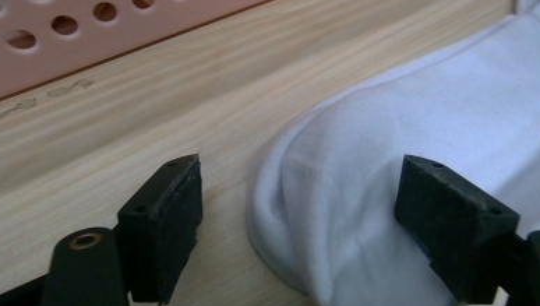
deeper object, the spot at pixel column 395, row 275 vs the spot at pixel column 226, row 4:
The spot at pixel column 226, row 4
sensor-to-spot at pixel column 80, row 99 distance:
13 cm
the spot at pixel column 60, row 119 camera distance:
12 cm
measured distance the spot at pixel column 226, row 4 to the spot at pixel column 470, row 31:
12 cm
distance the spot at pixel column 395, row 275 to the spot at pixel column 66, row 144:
12 cm
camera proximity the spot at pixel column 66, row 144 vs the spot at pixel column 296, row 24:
The spot at pixel column 66, row 144
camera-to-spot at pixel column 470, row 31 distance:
15 cm
